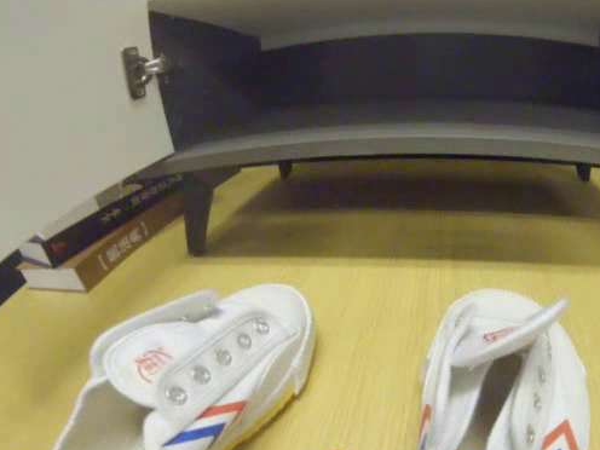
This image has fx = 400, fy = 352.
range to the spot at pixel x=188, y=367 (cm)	15
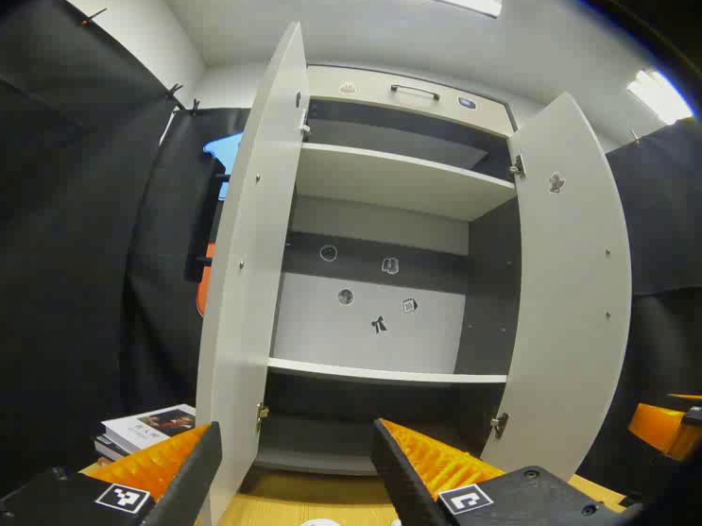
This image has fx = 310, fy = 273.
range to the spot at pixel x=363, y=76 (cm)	57
